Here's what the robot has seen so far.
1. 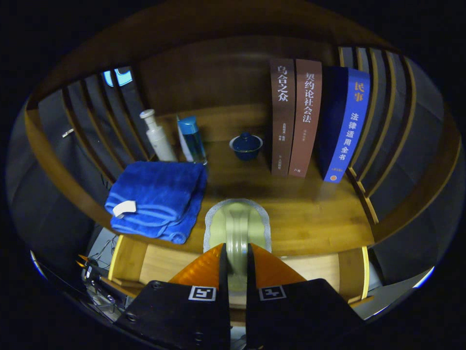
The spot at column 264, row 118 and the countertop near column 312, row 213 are 0.29 m apart.
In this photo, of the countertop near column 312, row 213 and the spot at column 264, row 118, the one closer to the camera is the countertop near column 312, row 213.
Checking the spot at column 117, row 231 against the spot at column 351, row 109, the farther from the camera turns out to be the spot at column 117, row 231.
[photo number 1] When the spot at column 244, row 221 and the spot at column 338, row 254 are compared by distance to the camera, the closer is the spot at column 244, row 221.
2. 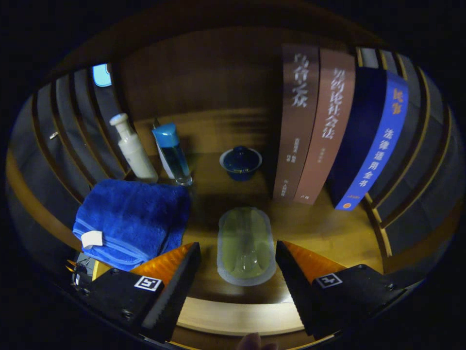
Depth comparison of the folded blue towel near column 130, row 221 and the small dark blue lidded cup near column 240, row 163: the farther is the small dark blue lidded cup.
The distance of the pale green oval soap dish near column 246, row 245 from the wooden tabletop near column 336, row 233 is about 0.15 m.
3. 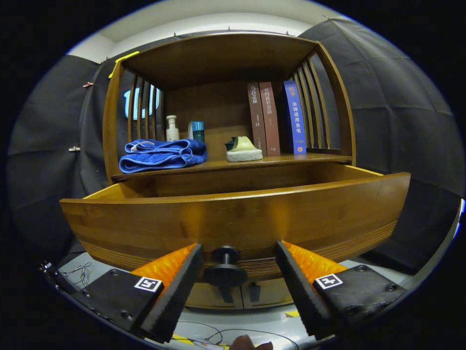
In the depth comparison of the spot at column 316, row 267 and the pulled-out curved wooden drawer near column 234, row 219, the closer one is the spot at column 316, row 267.
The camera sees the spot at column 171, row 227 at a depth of 0.13 m.
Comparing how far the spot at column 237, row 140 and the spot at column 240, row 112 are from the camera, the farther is the spot at column 240, row 112.
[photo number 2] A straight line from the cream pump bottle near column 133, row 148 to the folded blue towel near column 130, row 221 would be 0.16 m long.
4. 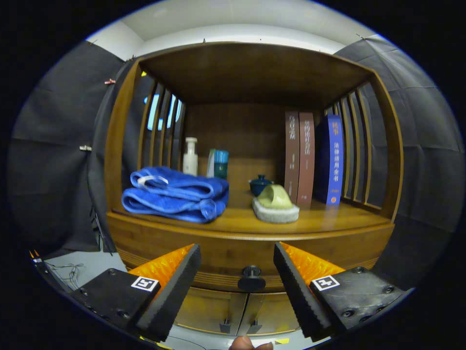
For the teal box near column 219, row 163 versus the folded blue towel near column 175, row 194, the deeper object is the teal box.
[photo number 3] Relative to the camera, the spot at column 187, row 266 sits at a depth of 0.10 m.
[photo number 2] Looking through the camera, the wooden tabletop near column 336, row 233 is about 0.19 m away.
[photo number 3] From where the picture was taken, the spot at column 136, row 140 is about 0.33 m away.
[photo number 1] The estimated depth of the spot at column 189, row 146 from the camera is 0.34 m.
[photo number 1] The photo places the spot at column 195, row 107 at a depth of 0.38 m.
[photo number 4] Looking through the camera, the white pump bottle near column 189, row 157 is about 0.43 m away.
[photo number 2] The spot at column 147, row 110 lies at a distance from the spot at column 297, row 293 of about 0.43 m.
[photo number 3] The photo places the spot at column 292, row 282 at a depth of 0.08 m.
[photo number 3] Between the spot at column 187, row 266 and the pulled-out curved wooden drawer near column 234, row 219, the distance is 0.06 m.
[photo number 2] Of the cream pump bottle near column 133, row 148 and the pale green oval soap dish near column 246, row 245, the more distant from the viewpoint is the cream pump bottle.
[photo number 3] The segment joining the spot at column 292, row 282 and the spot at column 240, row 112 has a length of 0.61 m.
